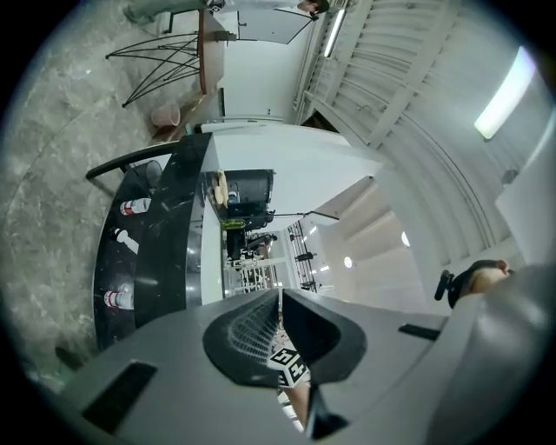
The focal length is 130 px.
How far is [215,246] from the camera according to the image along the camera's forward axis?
0.60 meters

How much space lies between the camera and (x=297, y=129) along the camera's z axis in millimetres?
1701

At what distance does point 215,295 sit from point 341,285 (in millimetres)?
6756

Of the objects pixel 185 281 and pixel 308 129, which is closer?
pixel 185 281

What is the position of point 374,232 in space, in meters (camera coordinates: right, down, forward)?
(4.075, 0.310, 4.993)

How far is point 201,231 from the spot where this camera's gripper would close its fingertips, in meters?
0.37

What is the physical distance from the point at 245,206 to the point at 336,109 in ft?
9.24

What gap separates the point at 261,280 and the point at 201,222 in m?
5.78

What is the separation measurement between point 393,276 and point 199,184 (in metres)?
6.20

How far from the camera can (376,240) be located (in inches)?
192.67

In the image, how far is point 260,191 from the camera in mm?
1717

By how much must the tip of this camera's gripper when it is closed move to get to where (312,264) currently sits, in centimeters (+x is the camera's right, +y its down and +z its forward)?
(158.1, 194.6, 630.1)

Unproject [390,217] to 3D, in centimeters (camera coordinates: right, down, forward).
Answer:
(433.9, -30.4, 431.8)

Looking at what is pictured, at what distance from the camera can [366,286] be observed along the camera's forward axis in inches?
200.10

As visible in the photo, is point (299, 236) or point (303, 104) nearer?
point (303, 104)

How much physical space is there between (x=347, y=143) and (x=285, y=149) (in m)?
1.68

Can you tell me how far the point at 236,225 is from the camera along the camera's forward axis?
82.0 centimetres

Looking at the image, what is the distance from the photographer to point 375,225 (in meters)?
4.94

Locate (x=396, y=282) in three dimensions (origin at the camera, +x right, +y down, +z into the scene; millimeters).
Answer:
(4367, 2179, 3767)

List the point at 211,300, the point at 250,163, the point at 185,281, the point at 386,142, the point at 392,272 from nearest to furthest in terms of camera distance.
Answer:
the point at 185,281 < the point at 211,300 < the point at 250,163 < the point at 386,142 < the point at 392,272

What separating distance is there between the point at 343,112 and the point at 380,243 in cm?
496.0

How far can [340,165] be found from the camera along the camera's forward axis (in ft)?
4.39

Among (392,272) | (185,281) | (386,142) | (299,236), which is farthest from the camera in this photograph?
(299,236)

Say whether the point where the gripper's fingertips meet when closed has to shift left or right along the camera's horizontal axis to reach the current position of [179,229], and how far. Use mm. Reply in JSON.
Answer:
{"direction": "left", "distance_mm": 263}

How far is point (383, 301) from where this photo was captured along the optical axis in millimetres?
4113

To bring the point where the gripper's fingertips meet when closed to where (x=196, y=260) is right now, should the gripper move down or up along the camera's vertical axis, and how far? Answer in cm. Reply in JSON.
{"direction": "down", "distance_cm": 4.2}

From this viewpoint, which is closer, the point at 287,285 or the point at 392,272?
the point at 392,272
